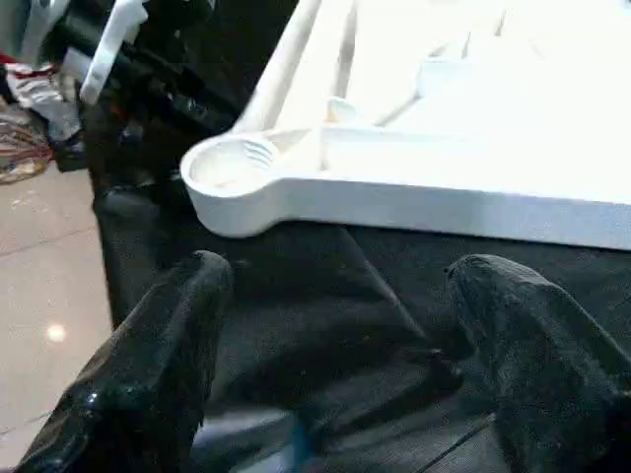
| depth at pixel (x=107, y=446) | 5 centimetres |
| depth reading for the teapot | Teapot not visible |
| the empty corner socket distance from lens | 21 centimetres |
